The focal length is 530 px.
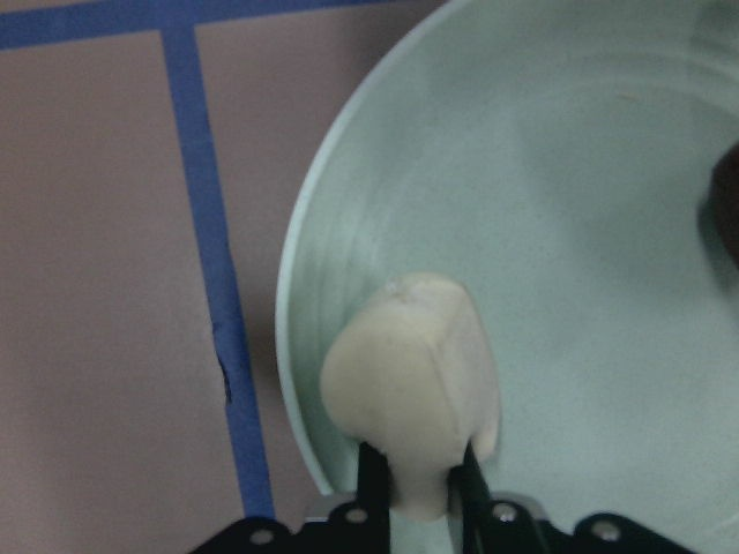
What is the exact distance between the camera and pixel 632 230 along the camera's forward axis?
16.3cm

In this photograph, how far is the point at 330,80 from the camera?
156 mm

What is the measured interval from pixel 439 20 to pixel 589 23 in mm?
46

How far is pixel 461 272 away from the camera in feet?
0.53

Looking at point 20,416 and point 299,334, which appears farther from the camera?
point 20,416

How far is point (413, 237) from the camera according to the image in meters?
0.16

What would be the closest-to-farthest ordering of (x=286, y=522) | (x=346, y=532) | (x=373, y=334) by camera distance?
1. (x=346, y=532)
2. (x=373, y=334)
3. (x=286, y=522)

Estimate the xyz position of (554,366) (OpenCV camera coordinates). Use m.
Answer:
(0.057, 0.029, 0.169)

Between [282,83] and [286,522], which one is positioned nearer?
[282,83]

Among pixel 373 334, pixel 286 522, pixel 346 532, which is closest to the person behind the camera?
pixel 346 532

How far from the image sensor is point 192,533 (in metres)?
0.18

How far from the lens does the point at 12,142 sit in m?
0.16

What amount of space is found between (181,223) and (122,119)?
0.113 ft

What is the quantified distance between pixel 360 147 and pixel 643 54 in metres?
0.09

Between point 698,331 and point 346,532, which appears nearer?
point 346,532

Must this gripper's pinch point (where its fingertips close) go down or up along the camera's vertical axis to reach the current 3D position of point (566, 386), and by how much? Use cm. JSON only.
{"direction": "up", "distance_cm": 2.3}

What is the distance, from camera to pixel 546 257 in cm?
16.3

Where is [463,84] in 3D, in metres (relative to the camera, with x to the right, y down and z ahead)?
(0.025, -0.053, 0.147)

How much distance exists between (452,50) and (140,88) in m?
0.09

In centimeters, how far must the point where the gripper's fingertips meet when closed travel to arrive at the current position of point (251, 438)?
5.4

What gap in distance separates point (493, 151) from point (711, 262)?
77 millimetres

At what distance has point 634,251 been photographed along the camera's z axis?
164mm

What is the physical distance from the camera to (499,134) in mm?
156

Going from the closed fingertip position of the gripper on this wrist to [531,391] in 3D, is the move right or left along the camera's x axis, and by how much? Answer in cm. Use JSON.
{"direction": "right", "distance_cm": 3.8}

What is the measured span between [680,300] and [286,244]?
123 mm

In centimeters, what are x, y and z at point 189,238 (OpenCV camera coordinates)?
(-5.6, -1.1, 16.3)

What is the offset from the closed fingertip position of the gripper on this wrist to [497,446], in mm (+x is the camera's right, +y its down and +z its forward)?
(28, -4, 11)
